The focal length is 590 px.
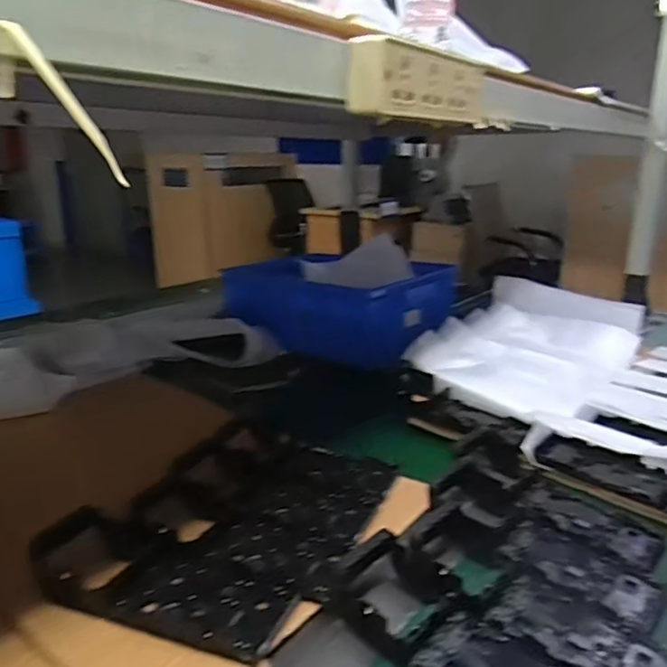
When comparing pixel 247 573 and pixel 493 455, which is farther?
pixel 493 455

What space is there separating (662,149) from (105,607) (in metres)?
1.503

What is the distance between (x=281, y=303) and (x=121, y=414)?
391 millimetres

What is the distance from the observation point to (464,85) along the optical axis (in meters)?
0.513

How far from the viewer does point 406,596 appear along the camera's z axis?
51.7 cm

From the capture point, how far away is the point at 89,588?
46.8cm

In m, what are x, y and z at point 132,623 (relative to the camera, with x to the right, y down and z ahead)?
(-0.155, 0.224, 0.456)

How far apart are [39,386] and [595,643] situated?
2.307 feet

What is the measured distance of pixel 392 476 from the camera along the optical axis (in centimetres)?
67.8

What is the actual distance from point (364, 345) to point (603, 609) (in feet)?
2.049

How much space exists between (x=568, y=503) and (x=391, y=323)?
1.528ft

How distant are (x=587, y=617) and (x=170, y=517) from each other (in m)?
0.383

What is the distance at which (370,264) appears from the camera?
4.326ft

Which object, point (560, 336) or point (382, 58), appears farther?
point (560, 336)

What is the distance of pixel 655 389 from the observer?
90.4 centimetres

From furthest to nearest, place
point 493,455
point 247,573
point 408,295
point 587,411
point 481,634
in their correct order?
point 408,295
point 587,411
point 493,455
point 247,573
point 481,634

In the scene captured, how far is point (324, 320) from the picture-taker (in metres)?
1.095

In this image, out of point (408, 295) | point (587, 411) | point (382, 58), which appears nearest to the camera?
point (382, 58)

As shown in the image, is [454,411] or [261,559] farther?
[454,411]

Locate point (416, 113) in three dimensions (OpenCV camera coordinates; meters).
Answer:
(0.064, -0.170, 0.456)

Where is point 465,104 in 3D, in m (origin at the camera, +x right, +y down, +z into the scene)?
(0.116, -0.203, 0.522)

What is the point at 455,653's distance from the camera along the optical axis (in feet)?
1.456

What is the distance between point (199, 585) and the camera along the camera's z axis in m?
0.498
